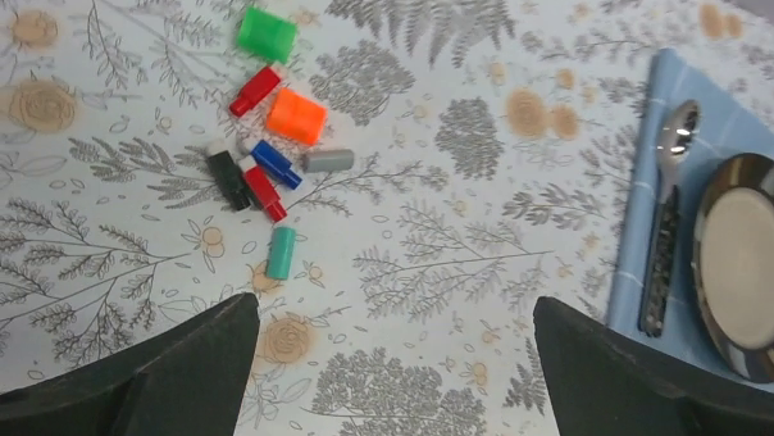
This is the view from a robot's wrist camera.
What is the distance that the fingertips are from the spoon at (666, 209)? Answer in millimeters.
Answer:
386
